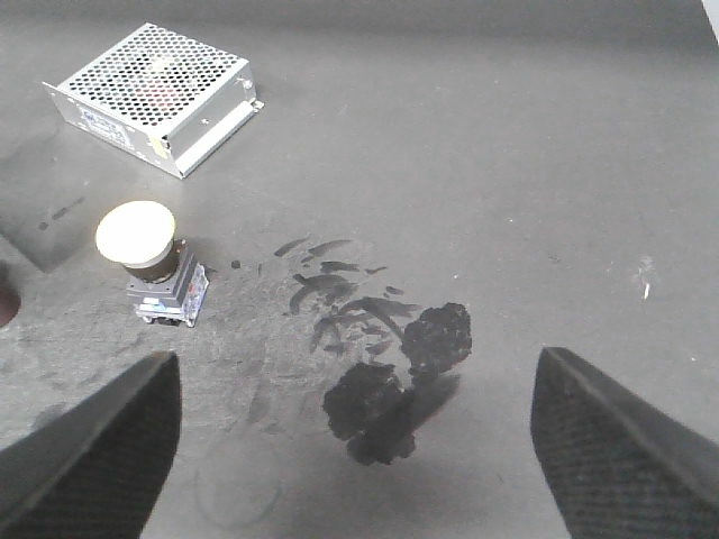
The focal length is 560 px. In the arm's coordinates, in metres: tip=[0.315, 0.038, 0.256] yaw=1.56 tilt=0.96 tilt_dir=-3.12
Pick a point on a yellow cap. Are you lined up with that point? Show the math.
Yellow cap: at (133, 235)
Going straight down, the gripper lands at: (370, 520)
Error right in the image: about -0.120 m
Error up in the image: about 0.124 m
Image right, in the arm's axes = (cos(yaw), sin(yaw)) = (cos(1.56), sin(1.56)) = (0.011, 1.000)
Image up, in the arm's axes = (-sin(yaw), cos(yaw)) = (-1.000, 0.011)
Move = error right * image right + error up * image up = -0.120 * (0.011, 1.000) + 0.124 * (-1.000, 0.011) = (-0.125, -0.119) m
Goal = tip + move = (0.315, 0.038) + (-0.125, -0.119) = (0.190, -0.081) m
Length of the move = sqrt((-0.125)^2 + (-0.119)^2) = 0.173 m
Lined up (within 0.02 m)? 0.173 >= 0.02, so no
